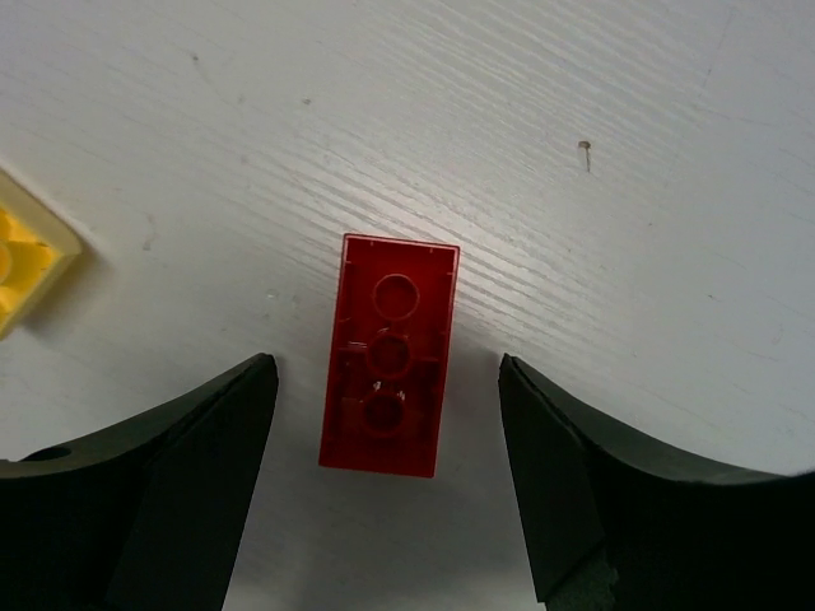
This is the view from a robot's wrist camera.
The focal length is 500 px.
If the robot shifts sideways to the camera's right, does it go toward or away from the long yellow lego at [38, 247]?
away from
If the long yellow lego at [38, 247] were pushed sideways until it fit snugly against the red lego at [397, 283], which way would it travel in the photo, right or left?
right
